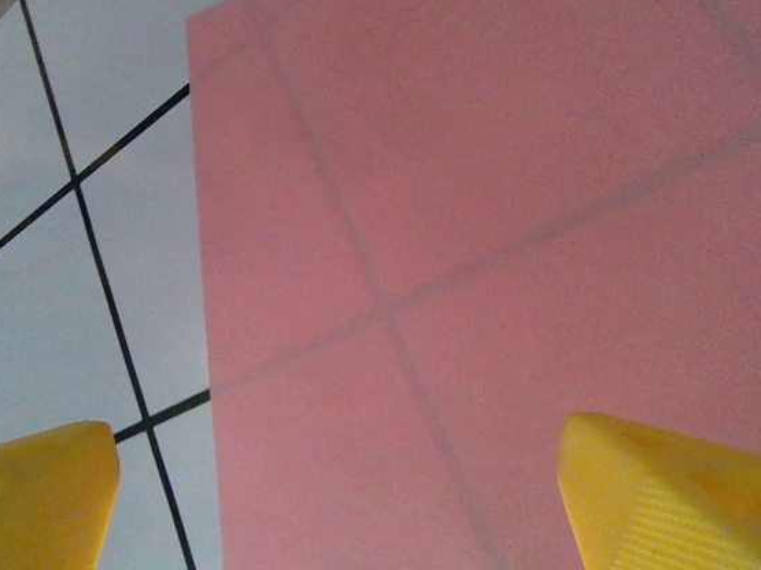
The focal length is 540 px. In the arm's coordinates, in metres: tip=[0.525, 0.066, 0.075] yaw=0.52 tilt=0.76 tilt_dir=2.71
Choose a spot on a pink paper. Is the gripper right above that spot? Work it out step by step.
Pink paper: pixel (479, 134)
Spot straight below the gripper: (438, 401)
Error right in the picture: about 0.015 m
Error up in the picture: about 0.069 m
Picture right, in the arm's axes = (cos(yaw), sin(yaw)) = (cos(0.52), sin(0.52)) = (0.868, 0.497)
Picture up, in the arm's axes = (-sin(yaw), cos(yaw)) = (-0.497, 0.868)
Move = error right * picture right + error up * picture up = 0.015 * (0.868, 0.497) + 0.069 * (-0.497, 0.868) = (-0.021, 0.067) m
New position = tip + move = (0.525, 0.066) + (-0.021, 0.067) = (0.504, 0.133) m
Distance to move = sqrt((-0.021)^2 + 0.067^2) = 0.070 m
Lined up (within 0.02 m)? 0.070 >= 0.02, so no
